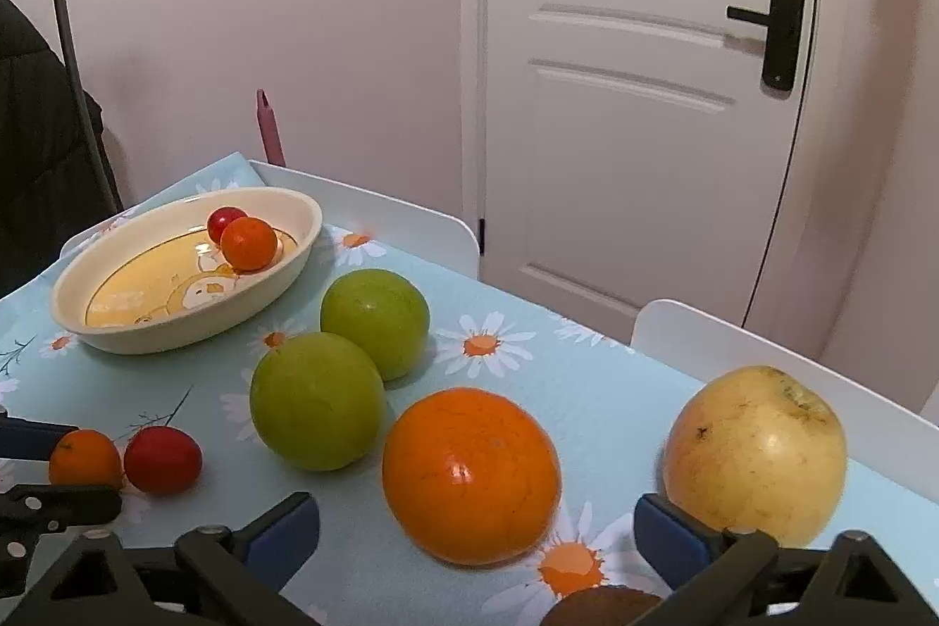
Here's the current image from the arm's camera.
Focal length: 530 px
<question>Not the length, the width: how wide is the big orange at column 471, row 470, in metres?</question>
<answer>Just about 0.059 metres.</answer>
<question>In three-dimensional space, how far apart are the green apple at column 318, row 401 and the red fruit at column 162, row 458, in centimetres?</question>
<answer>Estimated: 7.6 centimetres.</answer>
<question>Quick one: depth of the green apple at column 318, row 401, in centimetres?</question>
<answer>Maybe 18.5 centimetres.</answer>
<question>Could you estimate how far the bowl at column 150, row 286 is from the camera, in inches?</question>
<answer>It's roughly 12.7 inches from the lens.</answer>
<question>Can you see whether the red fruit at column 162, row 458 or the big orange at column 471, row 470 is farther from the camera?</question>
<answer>The red fruit is farther.</answer>
